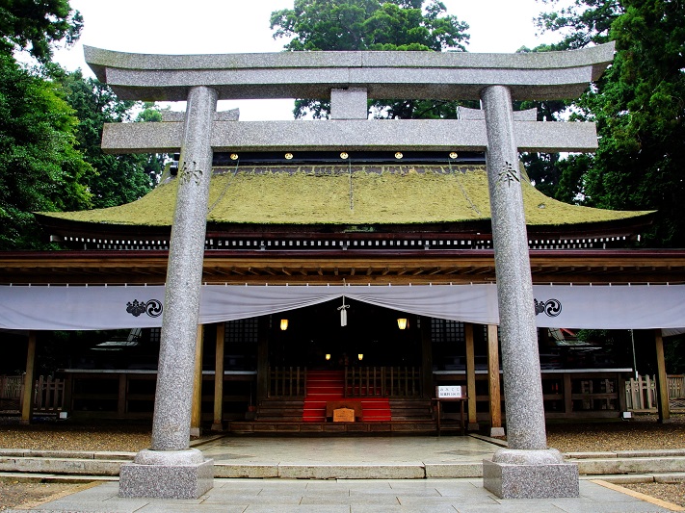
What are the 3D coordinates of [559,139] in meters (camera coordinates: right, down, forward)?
(2.74, -1.49, 6.85)

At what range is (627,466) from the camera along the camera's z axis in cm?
732

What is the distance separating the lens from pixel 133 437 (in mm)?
10156

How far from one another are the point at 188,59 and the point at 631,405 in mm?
17224

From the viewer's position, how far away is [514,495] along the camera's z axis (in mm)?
5510

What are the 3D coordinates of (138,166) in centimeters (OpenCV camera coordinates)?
(-1134, -503, 3028)

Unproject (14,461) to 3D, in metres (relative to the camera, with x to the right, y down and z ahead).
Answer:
(-4.50, 2.82, 7.51)

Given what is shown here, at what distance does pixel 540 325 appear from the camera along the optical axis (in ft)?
34.5

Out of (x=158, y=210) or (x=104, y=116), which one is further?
(x=104, y=116)

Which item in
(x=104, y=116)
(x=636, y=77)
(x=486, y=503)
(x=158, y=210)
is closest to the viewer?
(x=486, y=503)

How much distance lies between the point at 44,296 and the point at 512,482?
31.5 ft

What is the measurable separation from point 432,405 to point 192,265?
331 inches

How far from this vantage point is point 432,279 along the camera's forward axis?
11.0 meters

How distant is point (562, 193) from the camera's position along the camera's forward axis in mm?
25914

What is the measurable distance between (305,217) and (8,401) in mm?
12126

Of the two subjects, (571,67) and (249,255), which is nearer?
(571,67)

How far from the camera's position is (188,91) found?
22.8 feet

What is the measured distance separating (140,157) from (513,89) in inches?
1165

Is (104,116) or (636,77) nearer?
(636,77)

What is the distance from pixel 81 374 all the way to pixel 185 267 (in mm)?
9352

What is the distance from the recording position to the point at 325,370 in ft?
48.3

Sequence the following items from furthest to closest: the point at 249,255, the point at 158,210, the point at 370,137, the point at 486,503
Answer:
the point at 158,210
the point at 249,255
the point at 370,137
the point at 486,503

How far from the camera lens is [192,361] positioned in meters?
6.11
